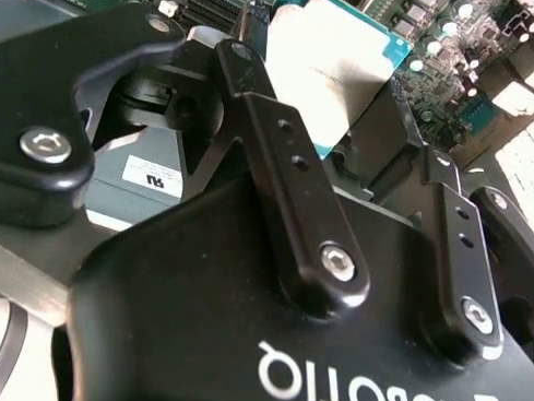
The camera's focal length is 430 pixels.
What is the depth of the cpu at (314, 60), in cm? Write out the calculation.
Physical size: about 4.9 cm
Edges: (270, 26), (369, 103)
Size in the image = sqrt((369 - 270)^2 + (103 - 26)^2) = 125 px
Distance from the camera = focal length * physical size / size in the image = 430 * 4.9 / 125 = 16.9 cm
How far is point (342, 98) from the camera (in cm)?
17.0
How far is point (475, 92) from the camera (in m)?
0.268
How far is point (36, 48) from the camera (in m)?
0.087
